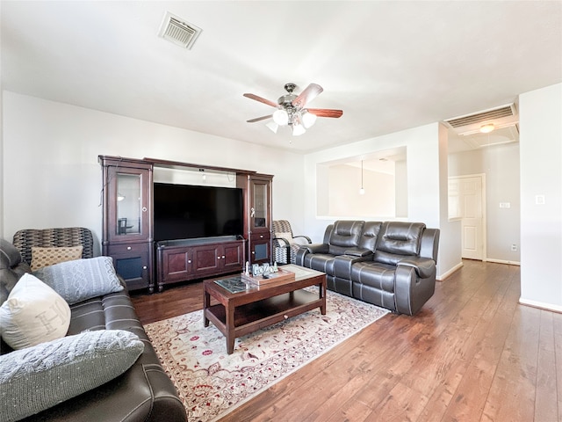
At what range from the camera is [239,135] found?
15.3ft

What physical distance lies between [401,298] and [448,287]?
1617 millimetres

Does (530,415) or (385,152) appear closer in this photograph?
(530,415)

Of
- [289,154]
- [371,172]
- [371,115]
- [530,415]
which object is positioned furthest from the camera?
[371,172]

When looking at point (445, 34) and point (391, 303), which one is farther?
point (391, 303)

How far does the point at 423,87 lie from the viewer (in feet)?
9.33

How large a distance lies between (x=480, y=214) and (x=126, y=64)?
7.15 metres

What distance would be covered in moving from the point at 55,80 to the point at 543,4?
14.6 feet

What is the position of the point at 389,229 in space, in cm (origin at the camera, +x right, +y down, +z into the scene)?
(159, 28, 358)

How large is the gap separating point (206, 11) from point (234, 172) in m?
2.93

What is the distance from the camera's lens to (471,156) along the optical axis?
5.84 metres

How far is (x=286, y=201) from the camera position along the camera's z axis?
19.4 feet

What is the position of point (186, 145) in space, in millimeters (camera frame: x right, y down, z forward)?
(-1673, -1160, 4324)

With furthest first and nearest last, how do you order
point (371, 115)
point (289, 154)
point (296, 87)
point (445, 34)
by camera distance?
1. point (289, 154)
2. point (371, 115)
3. point (296, 87)
4. point (445, 34)

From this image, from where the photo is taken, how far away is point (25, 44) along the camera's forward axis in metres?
2.12

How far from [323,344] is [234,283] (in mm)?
1004

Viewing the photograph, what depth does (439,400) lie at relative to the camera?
1539mm

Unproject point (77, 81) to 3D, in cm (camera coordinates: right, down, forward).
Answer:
(-226, -144, 271)

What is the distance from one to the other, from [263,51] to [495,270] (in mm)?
5587

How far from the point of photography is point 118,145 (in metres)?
3.69

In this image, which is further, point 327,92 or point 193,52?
point 327,92

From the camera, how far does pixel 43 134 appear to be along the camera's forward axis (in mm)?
3168

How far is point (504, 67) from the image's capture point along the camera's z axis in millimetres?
2445
